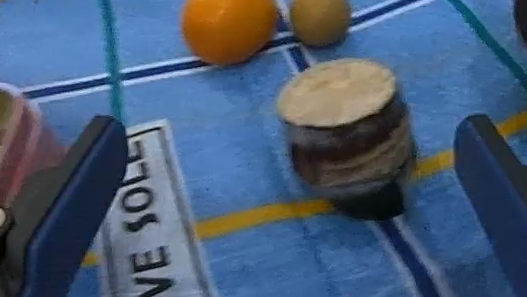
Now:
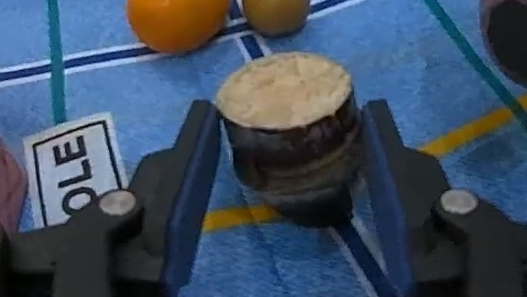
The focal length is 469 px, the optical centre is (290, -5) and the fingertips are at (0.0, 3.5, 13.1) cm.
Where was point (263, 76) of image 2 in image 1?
[319, 79]
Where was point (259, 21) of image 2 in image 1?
[304, 33]
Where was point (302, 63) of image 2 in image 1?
[353, 67]
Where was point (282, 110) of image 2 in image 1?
[332, 109]
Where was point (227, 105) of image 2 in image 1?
[285, 106]
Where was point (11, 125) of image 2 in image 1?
[73, 133]
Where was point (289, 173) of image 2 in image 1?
[339, 166]
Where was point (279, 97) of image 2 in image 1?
[331, 97]
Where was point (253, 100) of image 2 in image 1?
[307, 101]
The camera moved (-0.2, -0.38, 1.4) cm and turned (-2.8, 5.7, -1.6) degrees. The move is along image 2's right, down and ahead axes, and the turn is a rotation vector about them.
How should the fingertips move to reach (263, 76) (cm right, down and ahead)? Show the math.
Match in image 1: (319, 79)
Lens distortion: small
With the camera's turn undone = (319, 79) rotated by (2.8, -5.7, 1.6) degrees = (270, 56)
Disparity in y = 56 − 76 = -20 px
Pixels from centre = 56 − (-5) = 61 px
Depth = (focal length × move down − pixels from centre × move ahead) ÷ disparity = (469 × (-0.38) − 61 × 1.4) ÷ (-20) = (-178.22 − 85.4) ÷ (-20) = -263.62 ÷ (-20) = 13.2 cm
Right of the camera = (x − centre x) × depth ÷ focal length = (263 − 290) × 13.2 ÷ 469 = -0.8 cm
Down from the camera = (y − centre y) × depth ÷ focal length = (76 − (-5)) × 13.2 ÷ 469 = 2.3 cm
From the fingertips = (right, down, depth) − fingertips = (-0.8, 2.3, 13.2) − (0.0, 3.5, 13.1) = (-0.8, -1.2, 0.1) cm
Would closing now pinch that exact spot? maybe
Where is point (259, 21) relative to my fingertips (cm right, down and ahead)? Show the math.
Match in image 1: (304, 33)
Lens distortion: too large to triangulate
Depth by eye ≈ 18.0 cm
Right of the camera = (x − centre x) × depth ÷ focal length = (259 − 290) × 18.0 ÷ 469 = -1.2 cm
Down from the camera = (y − centre y) × depth ÷ focal length = (21 − (-5)) × 18.0 ÷ 469 = 1.0 cm
From the fingertips = (right, down, depth) − fingertips = (-1.2, 1.0, 18.0) − (0.0, 3.5, 13.1) = (-1.2, -2.5, 4.9) cm
Would closing now pinch that exact spot? no
